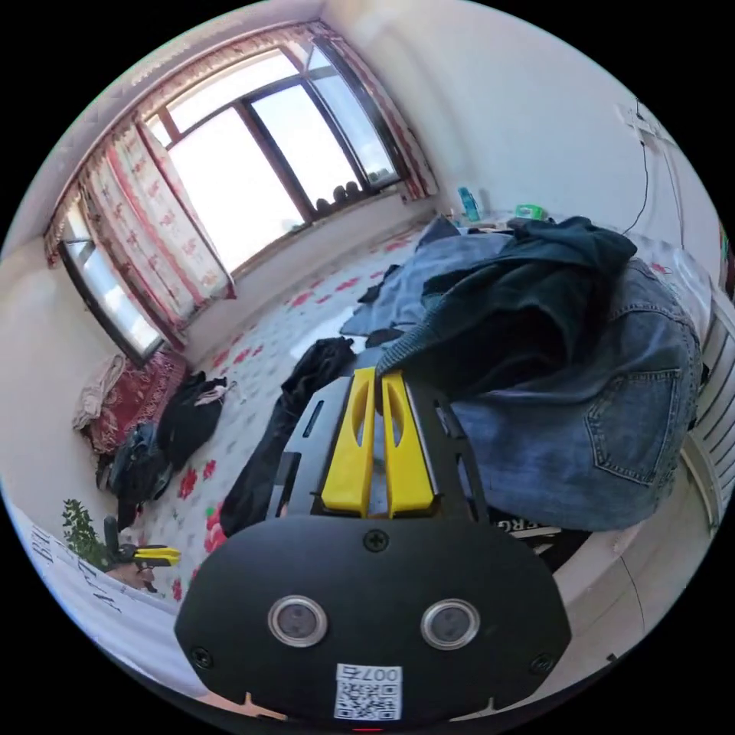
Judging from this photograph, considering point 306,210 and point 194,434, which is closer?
point 194,434

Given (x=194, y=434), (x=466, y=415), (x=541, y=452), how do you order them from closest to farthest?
1. (x=541, y=452)
2. (x=466, y=415)
3. (x=194, y=434)

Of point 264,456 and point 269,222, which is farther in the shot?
point 269,222

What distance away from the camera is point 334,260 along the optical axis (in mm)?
1795

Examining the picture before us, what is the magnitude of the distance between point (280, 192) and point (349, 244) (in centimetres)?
87.0

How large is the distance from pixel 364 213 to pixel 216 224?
1.392 metres

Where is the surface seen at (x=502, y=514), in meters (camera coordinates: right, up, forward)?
(0.170, -0.176, 0.204)

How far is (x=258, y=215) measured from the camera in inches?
59.89

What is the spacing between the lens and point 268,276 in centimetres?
164.8

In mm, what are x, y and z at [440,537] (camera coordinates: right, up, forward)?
(19, -41, 43)

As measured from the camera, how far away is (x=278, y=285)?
172.1 cm

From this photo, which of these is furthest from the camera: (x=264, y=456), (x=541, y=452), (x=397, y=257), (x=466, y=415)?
(x=397, y=257)

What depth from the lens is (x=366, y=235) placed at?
1.776m

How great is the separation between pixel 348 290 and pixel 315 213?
1249mm

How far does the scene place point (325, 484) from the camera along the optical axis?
0.065m

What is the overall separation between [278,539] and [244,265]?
7.119 feet

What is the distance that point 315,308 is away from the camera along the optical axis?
4.125ft

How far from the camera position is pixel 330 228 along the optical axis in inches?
64.36

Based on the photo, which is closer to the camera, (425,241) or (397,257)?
(425,241)

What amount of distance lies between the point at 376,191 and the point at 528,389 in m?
2.336

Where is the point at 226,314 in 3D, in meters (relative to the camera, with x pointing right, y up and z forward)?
(-1.265, 0.539, 1.642)

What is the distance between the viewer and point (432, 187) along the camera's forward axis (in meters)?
1.425

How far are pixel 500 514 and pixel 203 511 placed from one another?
88.1 centimetres
